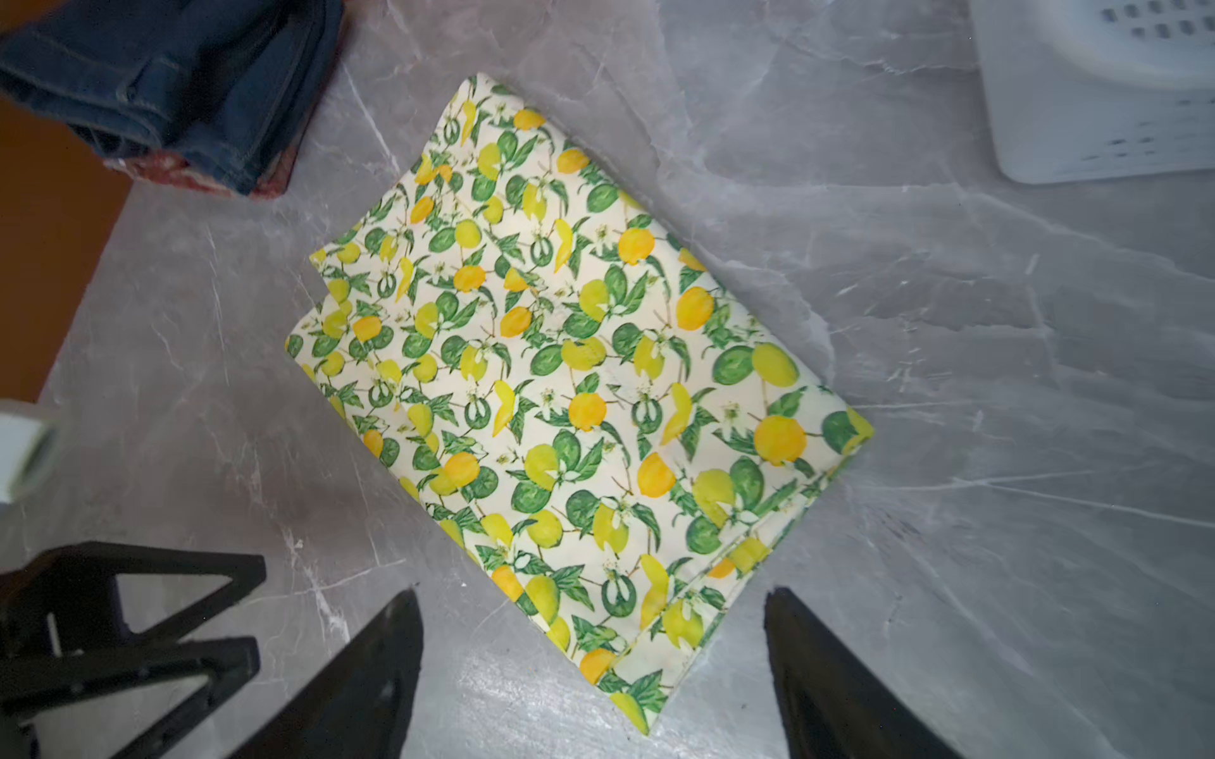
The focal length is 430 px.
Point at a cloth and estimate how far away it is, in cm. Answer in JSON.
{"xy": [601, 425], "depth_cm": 25.3}
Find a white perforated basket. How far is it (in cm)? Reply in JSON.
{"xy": [1098, 74], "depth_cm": 13.9}
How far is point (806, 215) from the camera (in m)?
0.260
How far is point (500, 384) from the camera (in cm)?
27.6
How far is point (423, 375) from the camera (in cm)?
29.4
